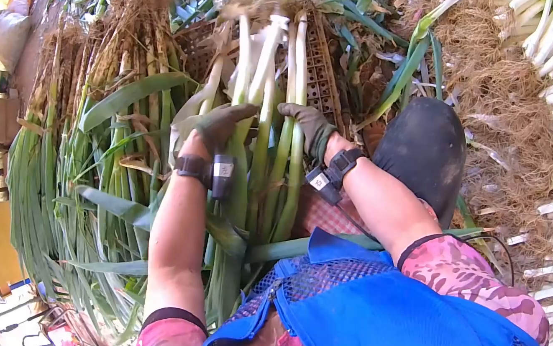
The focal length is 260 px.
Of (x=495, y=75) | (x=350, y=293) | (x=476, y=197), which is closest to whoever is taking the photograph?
(x=350, y=293)

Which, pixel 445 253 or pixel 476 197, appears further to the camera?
pixel 476 197

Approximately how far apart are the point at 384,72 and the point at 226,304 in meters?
0.808

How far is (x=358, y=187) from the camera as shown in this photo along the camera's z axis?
1.254 ft

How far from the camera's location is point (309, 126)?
447 millimetres

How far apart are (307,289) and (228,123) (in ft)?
0.949

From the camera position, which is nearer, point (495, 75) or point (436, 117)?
point (436, 117)

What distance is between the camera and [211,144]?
410 mm

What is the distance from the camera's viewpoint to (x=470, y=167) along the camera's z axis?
0.610m

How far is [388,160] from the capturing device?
1.269 feet

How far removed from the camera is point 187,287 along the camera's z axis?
0.296 m

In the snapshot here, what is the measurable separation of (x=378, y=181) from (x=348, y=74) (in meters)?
0.488

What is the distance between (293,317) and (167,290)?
0.536 feet

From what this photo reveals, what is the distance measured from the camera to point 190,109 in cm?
54.9

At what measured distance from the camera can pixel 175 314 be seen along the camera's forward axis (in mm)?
234

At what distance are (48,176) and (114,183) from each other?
0.426 m

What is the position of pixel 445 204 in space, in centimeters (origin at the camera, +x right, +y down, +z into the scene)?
(26.5, 5.3, 33.9)

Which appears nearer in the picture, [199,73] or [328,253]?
[328,253]

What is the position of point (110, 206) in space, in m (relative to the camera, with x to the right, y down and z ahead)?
(-0.335, 0.072, 0.439)

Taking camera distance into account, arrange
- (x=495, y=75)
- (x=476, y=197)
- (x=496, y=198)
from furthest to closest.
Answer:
(x=476, y=197), (x=496, y=198), (x=495, y=75)

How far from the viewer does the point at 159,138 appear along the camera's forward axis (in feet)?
1.716

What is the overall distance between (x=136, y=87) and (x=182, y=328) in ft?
1.576

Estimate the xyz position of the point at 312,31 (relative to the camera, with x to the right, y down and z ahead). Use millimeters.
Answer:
(90, -348, 564)
